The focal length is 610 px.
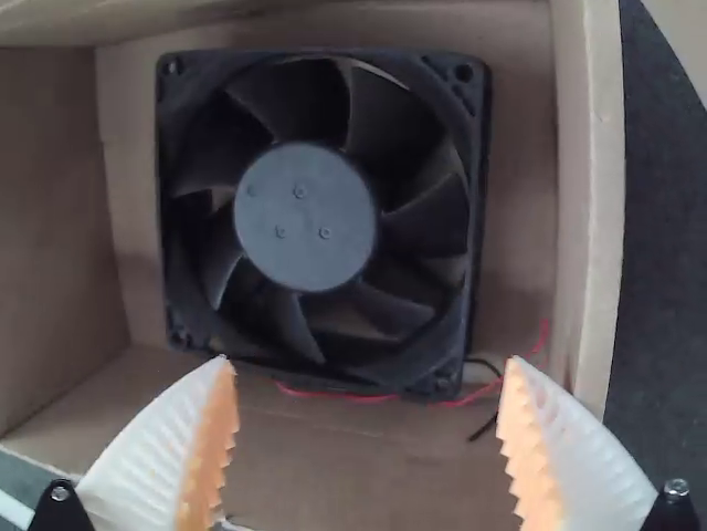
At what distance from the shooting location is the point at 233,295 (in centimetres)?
18.4

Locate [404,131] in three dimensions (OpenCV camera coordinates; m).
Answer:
(0.011, -0.038, 0.155)

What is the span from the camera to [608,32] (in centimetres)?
8.1

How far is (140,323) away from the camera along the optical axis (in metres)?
0.226

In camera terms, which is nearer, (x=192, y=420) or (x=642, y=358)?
(x=192, y=420)

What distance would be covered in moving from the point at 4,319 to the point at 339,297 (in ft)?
0.362

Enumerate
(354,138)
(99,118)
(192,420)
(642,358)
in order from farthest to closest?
(99,118)
(642,358)
(354,138)
(192,420)

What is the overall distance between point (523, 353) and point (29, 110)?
18.2cm

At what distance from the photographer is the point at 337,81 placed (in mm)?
155

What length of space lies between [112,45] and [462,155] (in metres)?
0.140

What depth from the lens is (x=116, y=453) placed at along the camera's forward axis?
0.106 metres

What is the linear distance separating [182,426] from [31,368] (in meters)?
0.097

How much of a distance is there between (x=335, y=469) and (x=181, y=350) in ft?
0.213

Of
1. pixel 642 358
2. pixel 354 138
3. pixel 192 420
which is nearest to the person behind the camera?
pixel 192 420

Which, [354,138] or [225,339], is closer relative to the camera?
[354,138]

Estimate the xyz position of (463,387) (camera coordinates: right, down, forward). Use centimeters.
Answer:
(3.3, 3.5, 19.3)

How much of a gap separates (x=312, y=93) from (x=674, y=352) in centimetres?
13.7

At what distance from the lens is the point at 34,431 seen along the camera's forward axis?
0.163m

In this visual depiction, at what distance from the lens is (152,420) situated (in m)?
0.115

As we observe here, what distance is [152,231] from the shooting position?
8.36 inches

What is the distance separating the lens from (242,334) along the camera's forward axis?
184 millimetres

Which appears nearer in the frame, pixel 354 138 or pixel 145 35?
pixel 354 138

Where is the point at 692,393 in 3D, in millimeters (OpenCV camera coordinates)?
(111, 39, 173)
